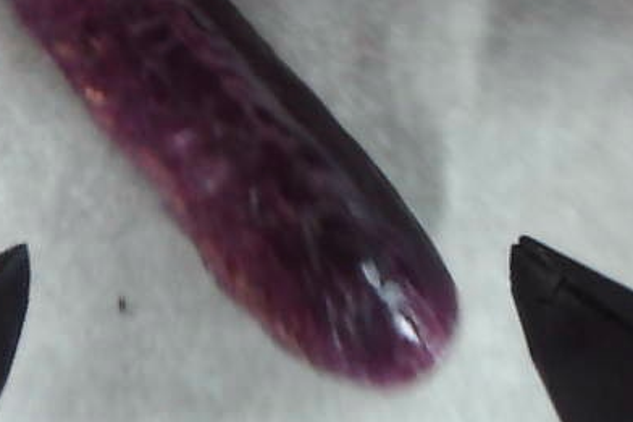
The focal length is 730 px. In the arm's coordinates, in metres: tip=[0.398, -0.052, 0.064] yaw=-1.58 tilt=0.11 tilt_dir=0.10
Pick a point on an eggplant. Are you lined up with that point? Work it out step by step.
Eggplant: pixel (299, 227)
Going straight down, the gripper lands at: (274, 238)
Error right in the picture ≈ 0.005 m
Error up in the picture ≈ 0.002 m
Picture right, in the arm's axes = (cos(yaw), sin(yaw)) = (cos(-1.58), sin(-1.58)) = (-0.009, -1.000)
Picture up, in the arm's axes = (-sin(yaw), cos(yaw)) = (1.000, -0.009)
Move = error right · picture right + error up · picture up = 0.005 · (-0.009, -1.000) + 0.002 · (1.000, -0.009) = (0.002, -0.005) m
Target = tip + move = (0.398, -0.052) + (0.002, -0.005) = (0.400, -0.057) m
Distance to move = √(0.002² + (-0.005)²) = 0.005 m
Lined up (within 0.02 m)? 0.005 < 0.02, so yes
